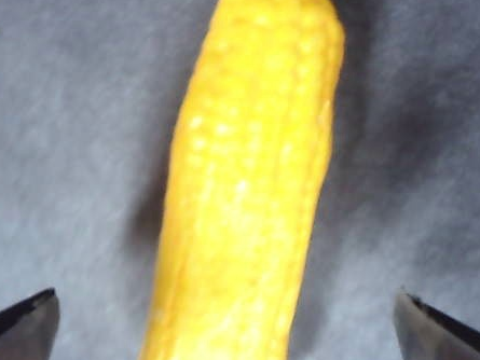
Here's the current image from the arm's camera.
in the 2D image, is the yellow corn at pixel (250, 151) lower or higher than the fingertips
higher

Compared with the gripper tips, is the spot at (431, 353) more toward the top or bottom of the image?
bottom

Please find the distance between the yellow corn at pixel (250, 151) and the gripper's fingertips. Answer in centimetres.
about 4.6 centimetres

